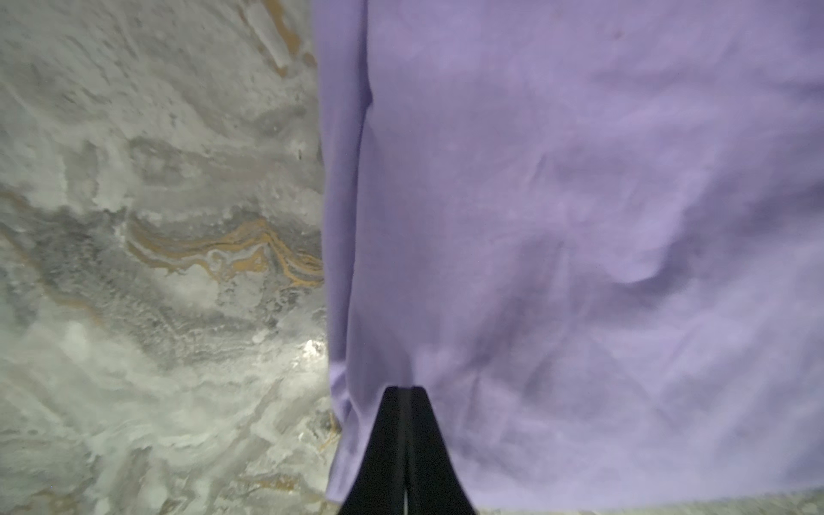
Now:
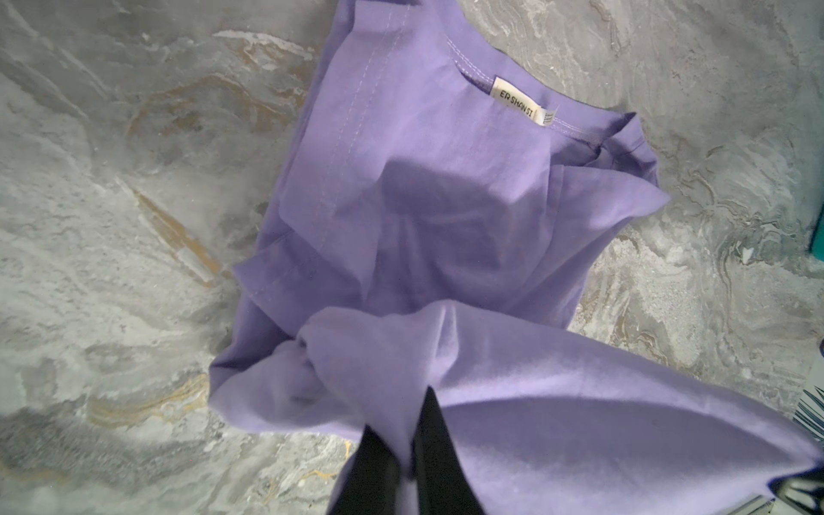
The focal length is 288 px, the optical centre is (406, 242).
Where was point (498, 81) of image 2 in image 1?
out of view
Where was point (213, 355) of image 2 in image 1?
[275, 191]
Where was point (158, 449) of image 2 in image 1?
[198, 316]
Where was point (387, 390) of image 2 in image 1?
moved
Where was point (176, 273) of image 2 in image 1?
[240, 43]
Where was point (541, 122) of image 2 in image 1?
out of view
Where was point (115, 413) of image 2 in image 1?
[155, 247]
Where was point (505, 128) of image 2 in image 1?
out of view
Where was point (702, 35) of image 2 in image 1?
out of view
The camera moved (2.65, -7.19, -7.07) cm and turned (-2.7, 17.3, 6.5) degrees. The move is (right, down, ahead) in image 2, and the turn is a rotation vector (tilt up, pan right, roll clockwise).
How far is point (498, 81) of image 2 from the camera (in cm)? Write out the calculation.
Match in image 1: out of view, so can't triangulate
Depth ≈ 17.3 cm
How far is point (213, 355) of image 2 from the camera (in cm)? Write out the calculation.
Match in image 1: (275, 191)
Lens distortion: small
With the camera's turn undone = (275, 191) rotated by (2.7, -17.3, -6.5) degrees = (139, 188)
Shift in y = 188 - 355 = -167 px
Pixels from centre = 188 - 242 = -54 px
Depth = (focal length · move down - pixels from centre · move ahead) / shift = (288 · (-7.19) - (-54) · (-7.07)) / (-167) = (-2070.72 - 381.78) / (-167) = -2452.5 / (-167) = 14.7 cm
